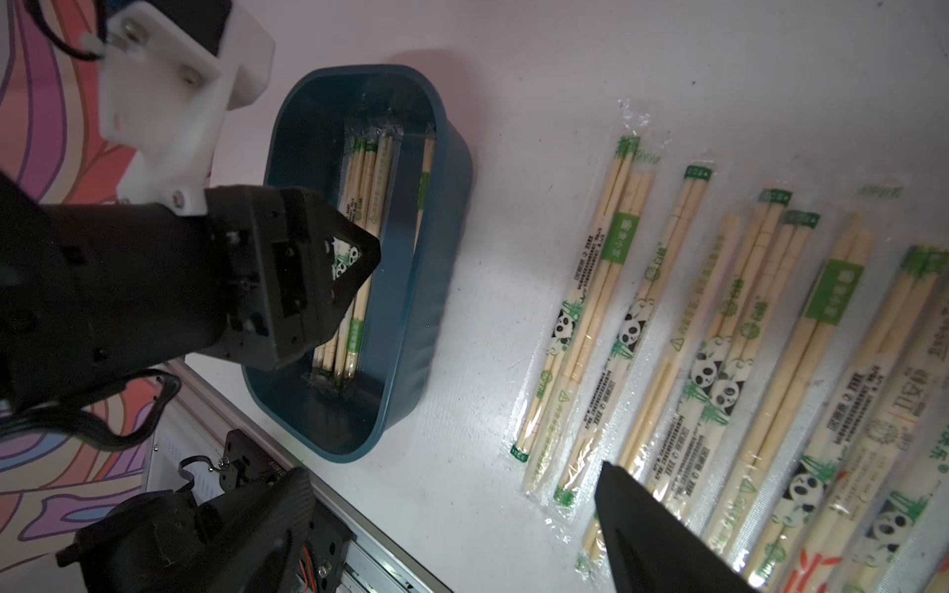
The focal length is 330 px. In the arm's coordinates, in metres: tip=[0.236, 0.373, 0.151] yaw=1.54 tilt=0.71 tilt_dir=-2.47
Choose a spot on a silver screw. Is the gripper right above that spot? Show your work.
Silver screw: pixel (133, 29)
Spot straight below the gripper: (564, 393)
Error right in the picture ≈ -0.109 m
Error up in the picture ≈ 0.137 m
Picture right, in the arm's axes = (cos(yaw), sin(yaw)) = (cos(1.54), sin(1.54)) = (0.031, 1.000)
Picture up, in the arm's axes = (-sin(yaw), cos(yaw)) = (-1.000, 0.031)
Move = error right × picture right + error up × picture up = -0.109 × (0.031, 1.000) + 0.137 × (-1.000, 0.031) = (-0.140, -0.105) m
New position = tip + move = (0.236, 0.373) + (-0.140, -0.105) = (0.096, 0.268) m
Distance to move = √((-0.140)² + (-0.105)²) = 0.175 m
Lined up (within 0.02 m)? 0.175 ≥ 0.02, so no
